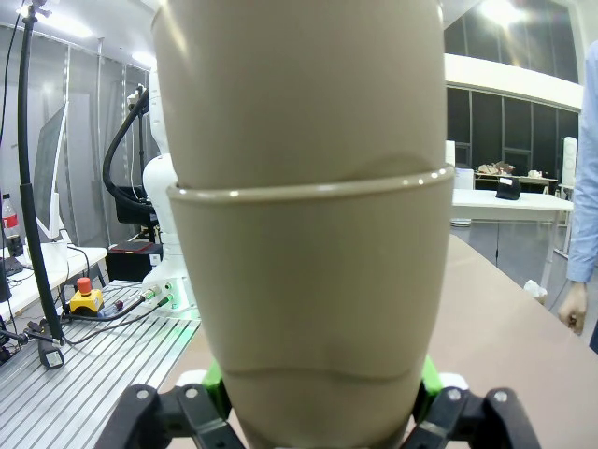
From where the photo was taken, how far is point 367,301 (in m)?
0.068

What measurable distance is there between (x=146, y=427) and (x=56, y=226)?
3.097ft

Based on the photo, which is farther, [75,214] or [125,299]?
[75,214]

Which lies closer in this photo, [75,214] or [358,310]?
[358,310]

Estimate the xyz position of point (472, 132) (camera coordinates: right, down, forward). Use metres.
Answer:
(3.115, -1.837, 5.318)

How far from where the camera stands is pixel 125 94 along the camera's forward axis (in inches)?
145.88

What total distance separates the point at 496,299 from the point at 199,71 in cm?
62.8

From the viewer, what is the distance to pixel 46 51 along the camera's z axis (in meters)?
2.155

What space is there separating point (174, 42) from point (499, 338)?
514mm

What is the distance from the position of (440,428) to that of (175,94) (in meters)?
0.103

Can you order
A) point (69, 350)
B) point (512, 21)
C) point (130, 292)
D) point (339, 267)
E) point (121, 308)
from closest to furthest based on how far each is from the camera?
point (339, 267), point (69, 350), point (121, 308), point (130, 292), point (512, 21)

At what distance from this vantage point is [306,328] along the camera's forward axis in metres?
0.070

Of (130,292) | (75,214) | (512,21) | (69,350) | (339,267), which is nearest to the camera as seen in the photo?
(339,267)

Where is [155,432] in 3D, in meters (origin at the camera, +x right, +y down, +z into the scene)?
(-0.043, 0.058, 0.081)

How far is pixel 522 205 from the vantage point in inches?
61.90

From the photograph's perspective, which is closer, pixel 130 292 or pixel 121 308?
pixel 121 308

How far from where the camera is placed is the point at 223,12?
0.050 meters

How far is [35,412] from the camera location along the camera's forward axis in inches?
15.98

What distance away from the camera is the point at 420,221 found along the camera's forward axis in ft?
0.213

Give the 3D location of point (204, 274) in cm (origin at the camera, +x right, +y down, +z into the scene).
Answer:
(-2.1, 0.9, 7.3)

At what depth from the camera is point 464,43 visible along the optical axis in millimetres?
4850

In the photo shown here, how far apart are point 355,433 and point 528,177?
22.430 ft

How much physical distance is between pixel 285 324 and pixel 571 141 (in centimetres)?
746.7
